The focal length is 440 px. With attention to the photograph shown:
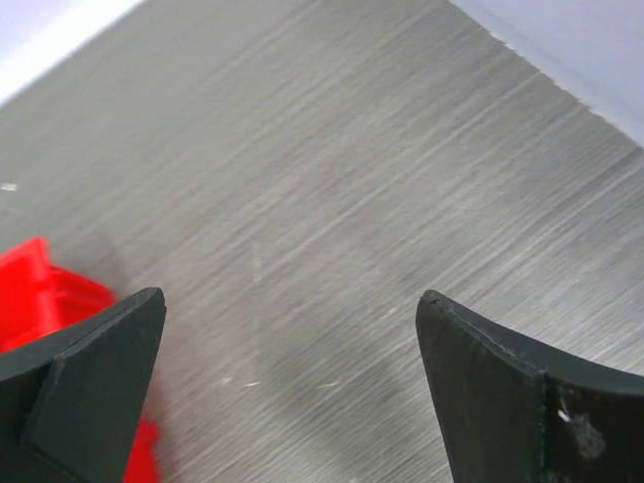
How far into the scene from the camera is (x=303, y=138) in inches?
12.94

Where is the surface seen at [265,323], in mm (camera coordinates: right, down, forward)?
(-38, 54, 284)

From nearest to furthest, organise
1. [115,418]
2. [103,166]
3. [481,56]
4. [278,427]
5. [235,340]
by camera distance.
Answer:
[115,418], [278,427], [235,340], [481,56], [103,166]

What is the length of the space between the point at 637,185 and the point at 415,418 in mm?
192

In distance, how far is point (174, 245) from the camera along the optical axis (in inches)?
12.53

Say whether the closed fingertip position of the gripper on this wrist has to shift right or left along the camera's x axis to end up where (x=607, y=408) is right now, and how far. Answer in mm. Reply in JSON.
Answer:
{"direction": "right", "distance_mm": 51}

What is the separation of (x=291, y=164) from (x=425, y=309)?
204mm

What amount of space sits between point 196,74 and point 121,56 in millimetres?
93

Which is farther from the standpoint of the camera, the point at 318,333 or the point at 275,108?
the point at 275,108

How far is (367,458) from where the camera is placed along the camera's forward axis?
0.805ft

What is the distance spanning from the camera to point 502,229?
0.905 feet

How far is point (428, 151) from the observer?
0.305 meters

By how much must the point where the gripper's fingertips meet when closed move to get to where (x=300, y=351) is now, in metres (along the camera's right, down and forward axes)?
(-0.002, 0.050, 0.124)

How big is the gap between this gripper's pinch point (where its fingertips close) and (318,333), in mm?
133

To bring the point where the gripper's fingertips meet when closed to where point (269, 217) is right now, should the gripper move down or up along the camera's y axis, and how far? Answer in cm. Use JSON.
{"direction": "up", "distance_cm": 3.7}

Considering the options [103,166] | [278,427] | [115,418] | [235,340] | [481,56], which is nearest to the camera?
[115,418]

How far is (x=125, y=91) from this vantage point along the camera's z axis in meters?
0.387

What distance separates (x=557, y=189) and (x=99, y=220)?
13.08 inches

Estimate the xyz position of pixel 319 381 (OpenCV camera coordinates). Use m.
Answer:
(-0.002, 0.086, 0.265)

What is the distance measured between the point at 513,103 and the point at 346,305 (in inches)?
7.07

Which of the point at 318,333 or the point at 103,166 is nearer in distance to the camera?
the point at 318,333

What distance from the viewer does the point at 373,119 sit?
32.3 cm

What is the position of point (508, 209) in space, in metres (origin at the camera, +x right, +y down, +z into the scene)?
(0.117, -0.020, 0.280)

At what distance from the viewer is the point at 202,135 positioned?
1.147 feet

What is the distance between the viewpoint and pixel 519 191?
0.282m

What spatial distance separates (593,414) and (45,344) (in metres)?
0.103
